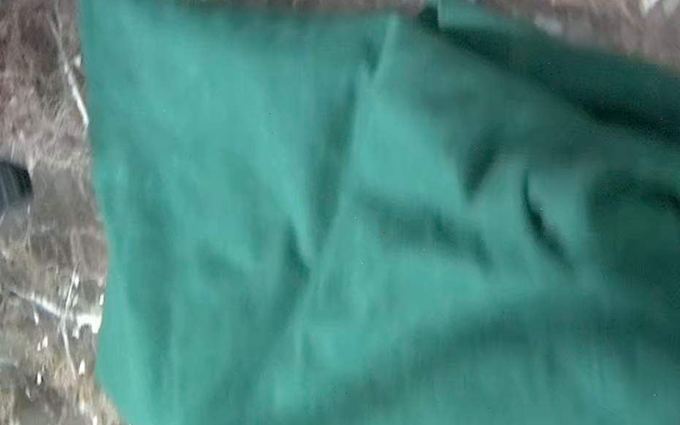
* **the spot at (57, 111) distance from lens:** 39.8 centimetres.
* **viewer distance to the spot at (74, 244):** 39.5 centimetres.
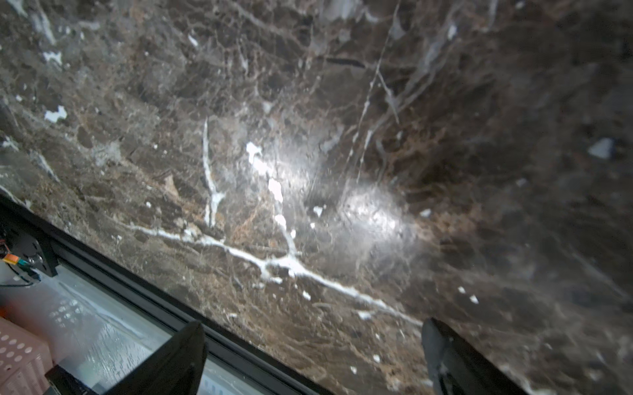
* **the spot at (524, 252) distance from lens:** 10.3 centimetres.
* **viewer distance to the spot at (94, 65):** 14.4 centimetres.
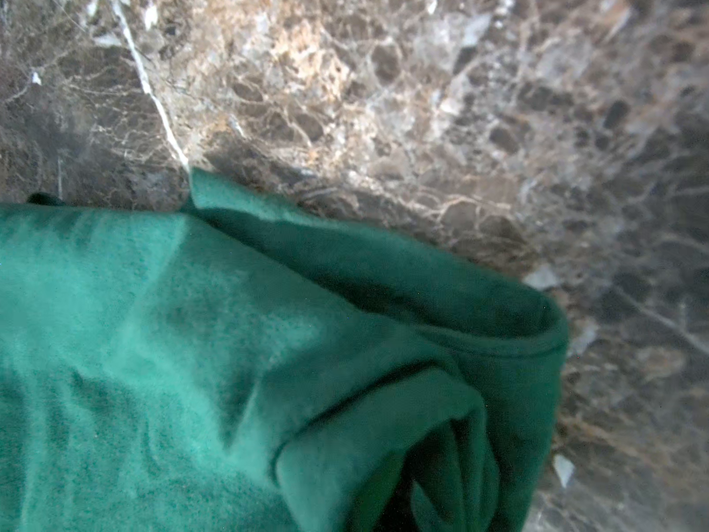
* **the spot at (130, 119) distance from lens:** 14.5 centimetres.
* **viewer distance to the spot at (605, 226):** 7.2 centimetres.
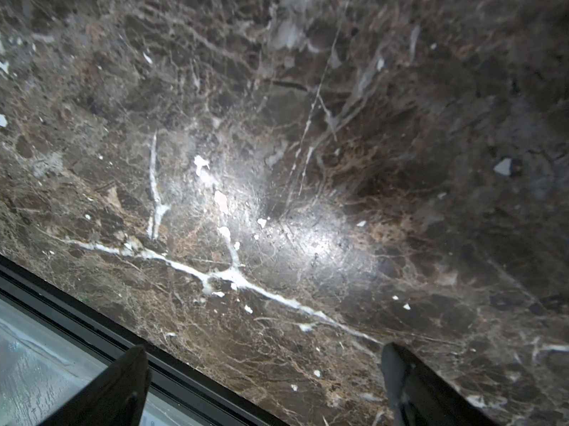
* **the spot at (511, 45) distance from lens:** 9.9 centimetres.
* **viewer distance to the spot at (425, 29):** 10.2 centimetres.
